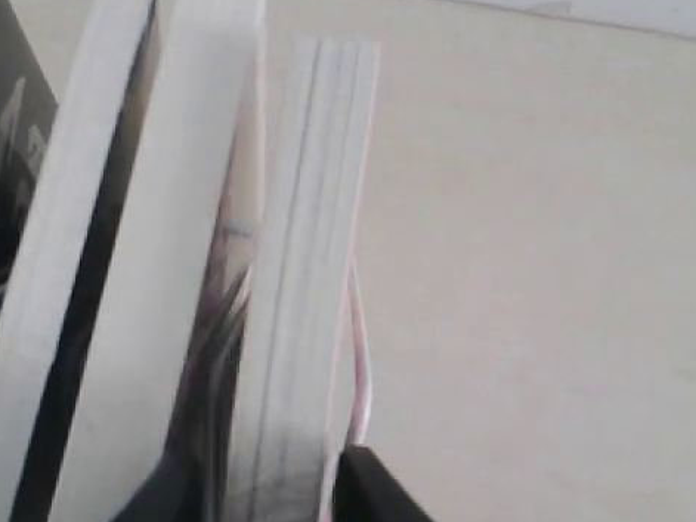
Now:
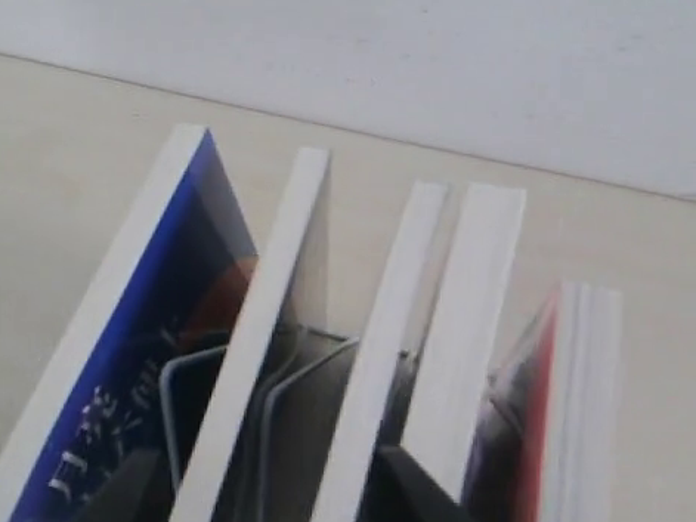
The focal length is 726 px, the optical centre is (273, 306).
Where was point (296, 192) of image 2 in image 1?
out of view
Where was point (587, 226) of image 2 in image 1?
[421, 61]
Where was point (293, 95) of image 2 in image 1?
out of view
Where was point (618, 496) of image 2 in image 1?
[460, 369]
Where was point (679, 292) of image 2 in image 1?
[522, 130]
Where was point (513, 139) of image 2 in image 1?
out of view
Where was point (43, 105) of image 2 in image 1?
out of view
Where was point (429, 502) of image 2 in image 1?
on the gripper
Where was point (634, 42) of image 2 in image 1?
out of view
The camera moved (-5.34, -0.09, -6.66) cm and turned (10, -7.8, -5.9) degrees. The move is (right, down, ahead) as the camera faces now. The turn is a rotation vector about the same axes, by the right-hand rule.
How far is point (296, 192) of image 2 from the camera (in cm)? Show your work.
In image 1: out of view, so can't triangulate
Estimated depth ≈ 23.5 cm
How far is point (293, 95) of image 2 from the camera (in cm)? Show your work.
In image 1: out of view, so can't triangulate
Estimated depth ≈ 48.4 cm
